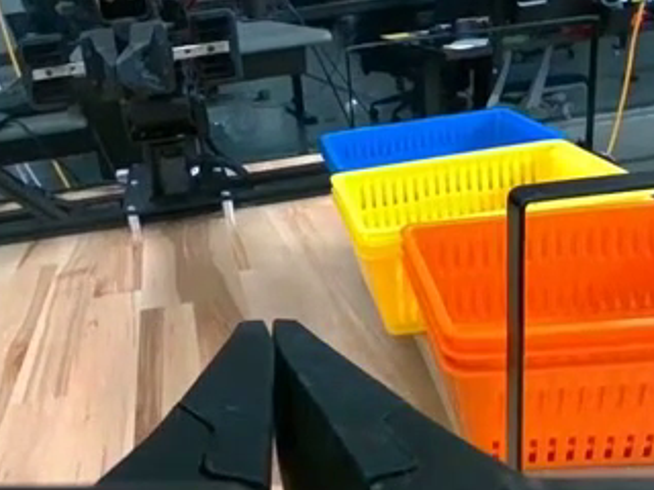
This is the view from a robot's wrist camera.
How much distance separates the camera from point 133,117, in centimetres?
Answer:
roughly 69.6 centimetres
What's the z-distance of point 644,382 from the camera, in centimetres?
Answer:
roughly 26.1 centimetres
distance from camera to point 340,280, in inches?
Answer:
roughly 22.3 inches
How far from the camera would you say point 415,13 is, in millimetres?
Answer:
roughly 3599 millimetres
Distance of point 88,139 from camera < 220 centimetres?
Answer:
yep
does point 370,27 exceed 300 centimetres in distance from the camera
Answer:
yep
